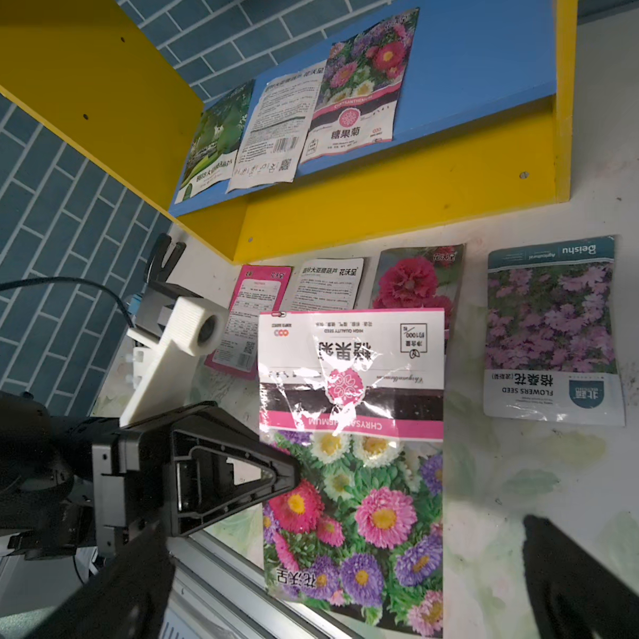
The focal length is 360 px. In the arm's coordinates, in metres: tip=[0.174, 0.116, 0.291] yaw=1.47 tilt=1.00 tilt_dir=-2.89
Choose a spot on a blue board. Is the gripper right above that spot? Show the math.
Blue board: pixel (482, 56)
Where the gripper would land: (444, 527)
Error right in the picture ≈ 0.072 m
Error up in the picture ≈ 0.351 m
Picture right, in the arm's axes = (cos(yaw), sin(yaw)) = (cos(1.47), sin(1.47)) = (0.101, 0.995)
Picture up, in the arm's axes = (-sin(yaw), cos(yaw)) = (-0.995, 0.101)
Move = error right × picture right + error up × picture up = 0.072 × (0.101, 0.995) + 0.351 × (-0.995, 0.101) = (-0.342, 0.107) m
Goal = tip + move = (0.174, 0.116) + (-0.342, 0.107) = (-0.168, 0.223) m
Distance to move = √((-0.342)² + 0.107²) = 0.358 m
Lined up (within 0.02 m)? 0.358 ≥ 0.02, so no
